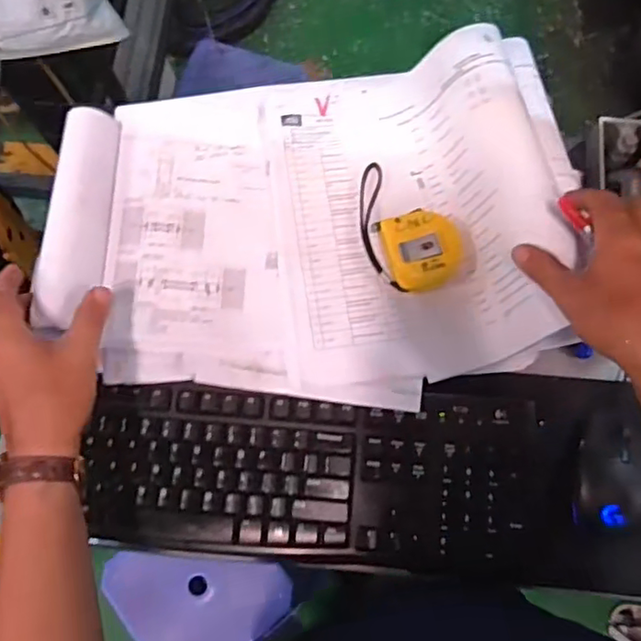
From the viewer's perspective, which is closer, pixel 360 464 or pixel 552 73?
pixel 360 464

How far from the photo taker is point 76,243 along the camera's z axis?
51.7 centimetres

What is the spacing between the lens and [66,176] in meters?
0.533

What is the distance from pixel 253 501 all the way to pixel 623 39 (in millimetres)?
2051

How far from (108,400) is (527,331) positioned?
0.364 meters

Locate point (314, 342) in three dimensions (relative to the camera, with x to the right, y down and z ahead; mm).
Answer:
(-5, 20, 519)

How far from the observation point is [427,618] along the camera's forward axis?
1.960 feet

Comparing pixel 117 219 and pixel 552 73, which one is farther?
pixel 552 73

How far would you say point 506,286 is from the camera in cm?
51.0

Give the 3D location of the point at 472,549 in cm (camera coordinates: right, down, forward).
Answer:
(12.5, 18.8, 48.2)

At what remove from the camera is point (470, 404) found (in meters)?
0.511

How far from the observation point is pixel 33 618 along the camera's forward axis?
14.88 inches

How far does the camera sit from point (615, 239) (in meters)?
0.414

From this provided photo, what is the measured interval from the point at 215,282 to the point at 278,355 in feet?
0.294

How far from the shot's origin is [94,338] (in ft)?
1.468

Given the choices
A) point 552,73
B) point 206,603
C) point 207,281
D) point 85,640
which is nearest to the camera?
point 85,640

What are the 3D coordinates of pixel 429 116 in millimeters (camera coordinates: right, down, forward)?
(104, -195, 571)

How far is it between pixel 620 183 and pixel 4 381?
21.66 inches

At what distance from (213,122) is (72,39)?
0.833 feet

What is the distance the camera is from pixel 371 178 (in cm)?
56.7

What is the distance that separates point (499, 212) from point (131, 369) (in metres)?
0.346

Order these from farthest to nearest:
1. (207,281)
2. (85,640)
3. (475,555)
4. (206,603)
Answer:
(206,603) → (207,281) → (475,555) → (85,640)
